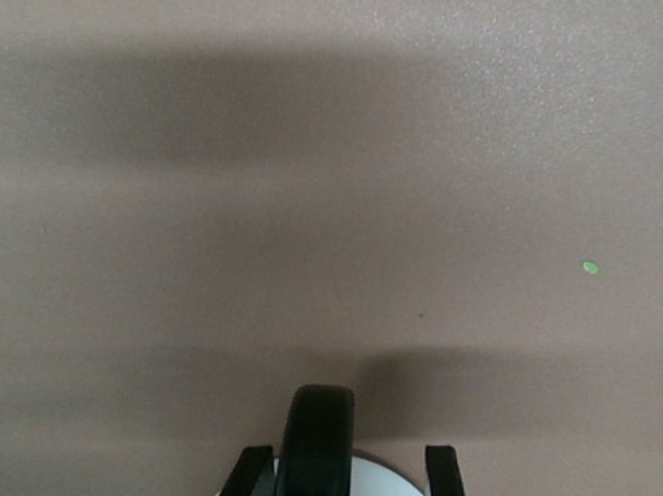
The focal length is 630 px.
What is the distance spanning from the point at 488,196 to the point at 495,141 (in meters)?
0.016

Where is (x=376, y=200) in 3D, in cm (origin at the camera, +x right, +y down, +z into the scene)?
(1.3, -1.4, 18.2)

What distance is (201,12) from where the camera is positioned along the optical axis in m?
0.173

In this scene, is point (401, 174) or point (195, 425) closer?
point (401, 174)

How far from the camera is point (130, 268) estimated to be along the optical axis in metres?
0.192

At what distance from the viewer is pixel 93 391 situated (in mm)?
203

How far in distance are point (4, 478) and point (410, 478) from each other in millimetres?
133

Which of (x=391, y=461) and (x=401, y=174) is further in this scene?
(x=391, y=461)

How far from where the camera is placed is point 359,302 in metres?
0.190

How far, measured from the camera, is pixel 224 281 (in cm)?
19.2

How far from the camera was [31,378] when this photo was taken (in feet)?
0.667

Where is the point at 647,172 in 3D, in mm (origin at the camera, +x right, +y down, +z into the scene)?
(92, -22, 175)

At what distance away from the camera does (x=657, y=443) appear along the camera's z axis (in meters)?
0.195

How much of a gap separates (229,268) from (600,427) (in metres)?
0.128

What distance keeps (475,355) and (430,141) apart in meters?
0.068

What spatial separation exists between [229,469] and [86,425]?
0.155 ft

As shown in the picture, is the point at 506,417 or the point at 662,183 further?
the point at 506,417

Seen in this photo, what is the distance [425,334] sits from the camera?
19.1 centimetres

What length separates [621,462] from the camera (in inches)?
7.78

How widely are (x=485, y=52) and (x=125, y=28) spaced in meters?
0.098

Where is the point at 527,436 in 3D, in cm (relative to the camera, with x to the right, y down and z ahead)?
(6.4, 6.1, 19.8)
